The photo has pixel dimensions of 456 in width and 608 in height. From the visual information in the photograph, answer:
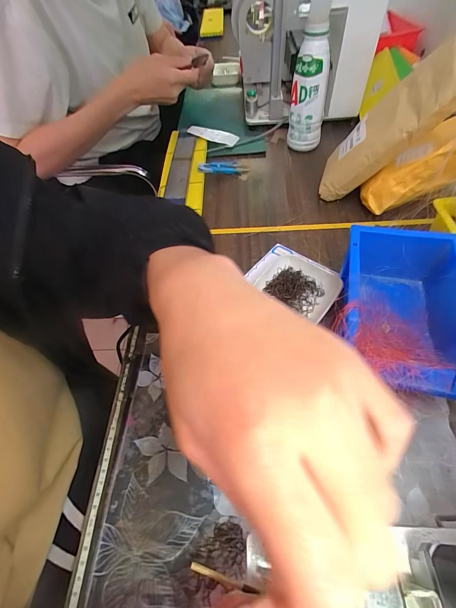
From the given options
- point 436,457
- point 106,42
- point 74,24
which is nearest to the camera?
point 436,457

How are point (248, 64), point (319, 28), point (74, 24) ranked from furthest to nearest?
point (248, 64) > point (74, 24) > point (319, 28)

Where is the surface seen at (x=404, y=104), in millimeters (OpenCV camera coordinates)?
(240, -273, 410)

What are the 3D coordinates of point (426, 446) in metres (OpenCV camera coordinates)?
(0.194, 0.139, 0.293)

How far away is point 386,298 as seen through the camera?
1.327ft

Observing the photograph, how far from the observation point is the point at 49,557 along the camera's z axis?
1.099 feet

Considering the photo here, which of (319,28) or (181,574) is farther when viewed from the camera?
(319,28)

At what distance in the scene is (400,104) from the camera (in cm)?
41.7

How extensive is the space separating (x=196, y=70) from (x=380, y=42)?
43.5 centimetres

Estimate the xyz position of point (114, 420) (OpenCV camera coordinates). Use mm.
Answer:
(-124, 128, 328)

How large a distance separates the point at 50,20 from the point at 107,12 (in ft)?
0.69

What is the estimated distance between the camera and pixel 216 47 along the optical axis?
43.16 inches

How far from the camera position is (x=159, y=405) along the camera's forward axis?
1.094 ft

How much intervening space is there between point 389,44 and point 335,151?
1.442 ft

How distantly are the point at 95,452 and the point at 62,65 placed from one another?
2.318 ft

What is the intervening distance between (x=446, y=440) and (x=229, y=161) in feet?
1.82

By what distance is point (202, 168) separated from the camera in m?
0.57

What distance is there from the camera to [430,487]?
274mm

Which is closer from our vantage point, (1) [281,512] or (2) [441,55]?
(1) [281,512]

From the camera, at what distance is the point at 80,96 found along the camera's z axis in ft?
2.02

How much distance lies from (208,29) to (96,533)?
1.48m

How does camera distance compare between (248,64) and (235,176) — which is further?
(248,64)

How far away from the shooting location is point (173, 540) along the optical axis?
0.26 m
